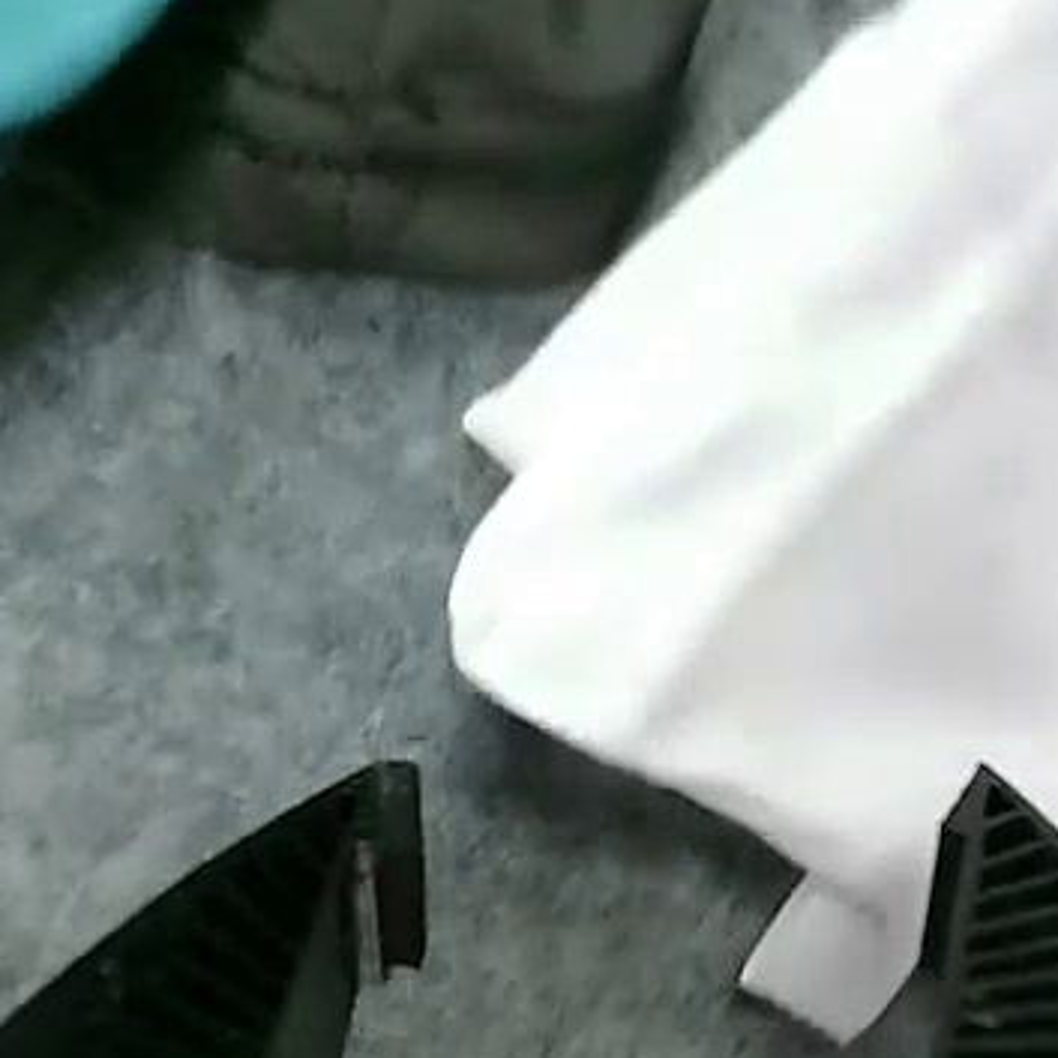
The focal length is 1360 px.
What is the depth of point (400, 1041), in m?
0.152
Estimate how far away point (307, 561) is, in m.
0.147
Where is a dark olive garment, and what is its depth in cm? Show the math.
Location: (445, 58)
Edges: (217, 82), (678, 82)
Size in the image = 678 - 217 = 461 px
Physical size ≈ 4.3 cm
Distance from the camera = focal length * physical size / size in the image = 1360 * 4.3 / 461 = 12.7 cm
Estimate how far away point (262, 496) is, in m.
0.146
